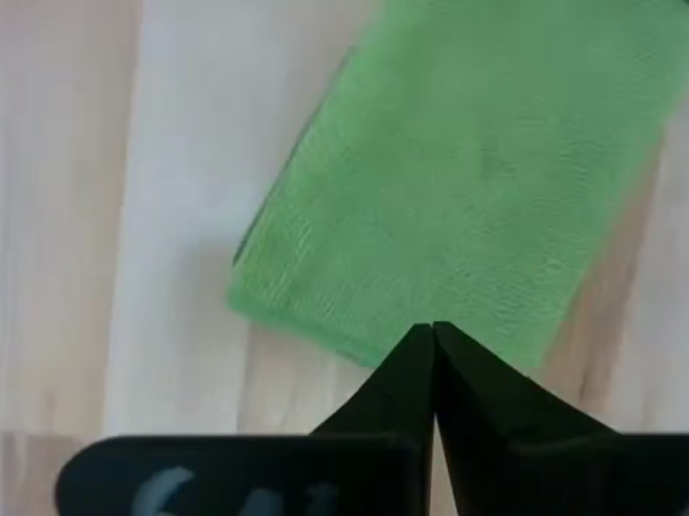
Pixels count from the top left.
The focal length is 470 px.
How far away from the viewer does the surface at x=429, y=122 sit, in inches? 5.3 in
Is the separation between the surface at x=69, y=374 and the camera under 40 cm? Yes
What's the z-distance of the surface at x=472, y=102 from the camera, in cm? 13.4 cm
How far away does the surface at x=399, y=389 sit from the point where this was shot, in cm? 7.0 cm
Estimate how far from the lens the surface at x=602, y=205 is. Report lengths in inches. 5.7 in
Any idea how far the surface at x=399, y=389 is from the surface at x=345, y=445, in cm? 3.7 cm
